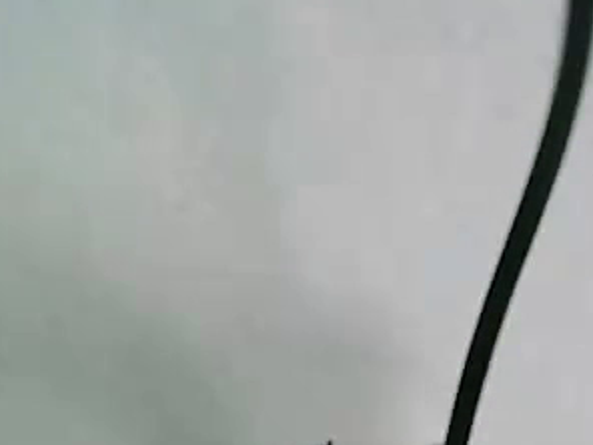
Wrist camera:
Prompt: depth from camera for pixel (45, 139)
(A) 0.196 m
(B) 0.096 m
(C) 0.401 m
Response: A

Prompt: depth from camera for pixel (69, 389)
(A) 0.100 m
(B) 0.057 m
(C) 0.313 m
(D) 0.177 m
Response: D

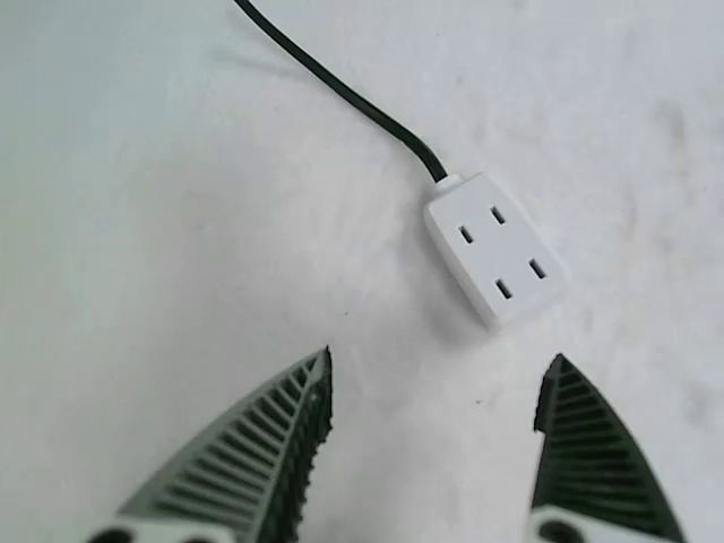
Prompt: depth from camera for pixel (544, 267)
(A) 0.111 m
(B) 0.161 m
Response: B

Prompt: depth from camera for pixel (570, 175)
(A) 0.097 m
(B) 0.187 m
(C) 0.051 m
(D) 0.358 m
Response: B

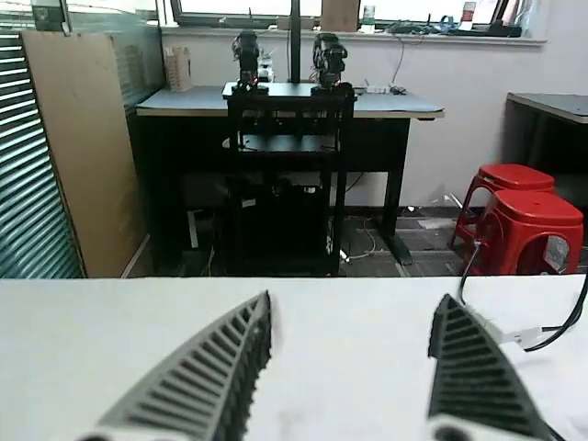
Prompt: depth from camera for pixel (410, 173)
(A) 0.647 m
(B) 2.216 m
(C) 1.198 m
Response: B

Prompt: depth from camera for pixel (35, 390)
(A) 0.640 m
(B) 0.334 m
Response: B

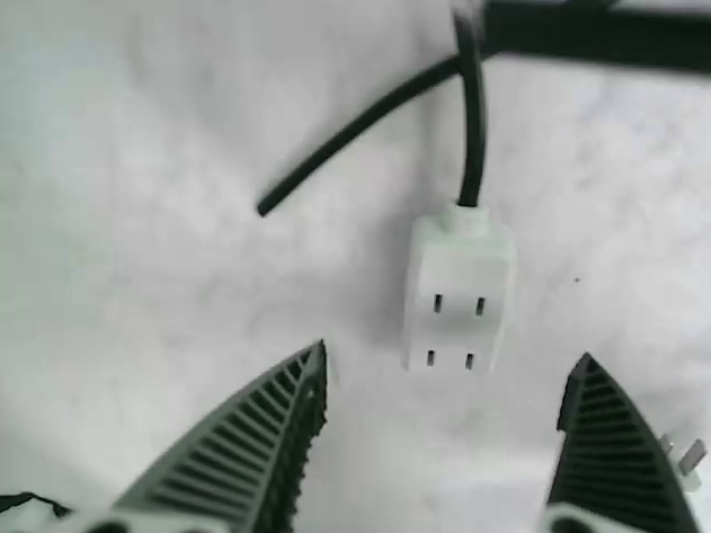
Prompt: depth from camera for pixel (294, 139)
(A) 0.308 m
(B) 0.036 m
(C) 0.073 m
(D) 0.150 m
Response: D

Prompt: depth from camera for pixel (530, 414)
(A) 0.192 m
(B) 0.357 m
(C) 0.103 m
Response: A

